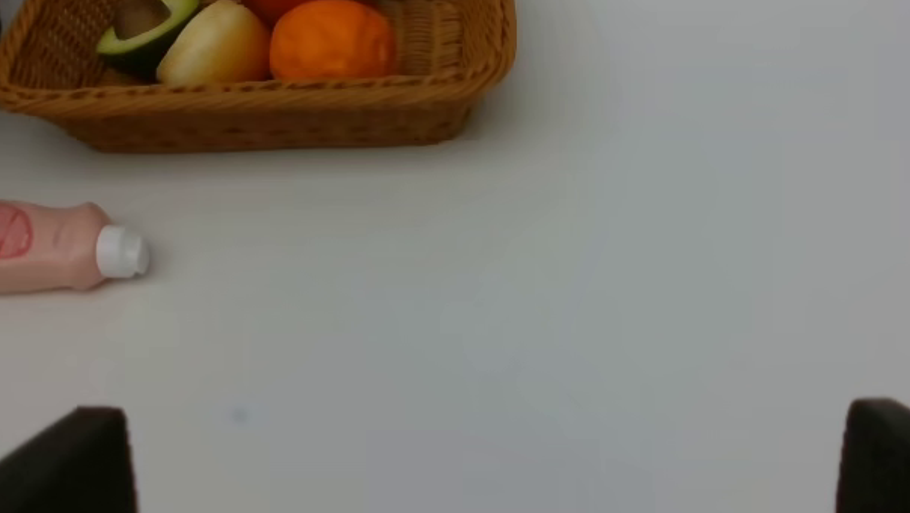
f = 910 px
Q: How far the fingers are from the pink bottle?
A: 0.400 meters
